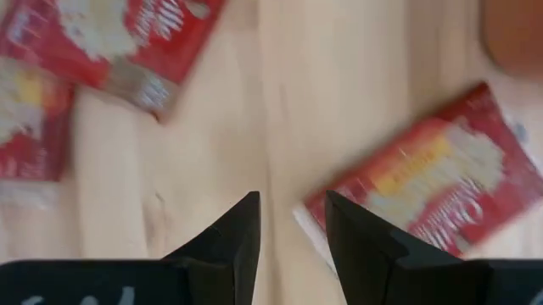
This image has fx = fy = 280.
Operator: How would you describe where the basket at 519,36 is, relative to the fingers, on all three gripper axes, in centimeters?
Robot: right 15.2cm, up 6.6cm, forward 9.8cm
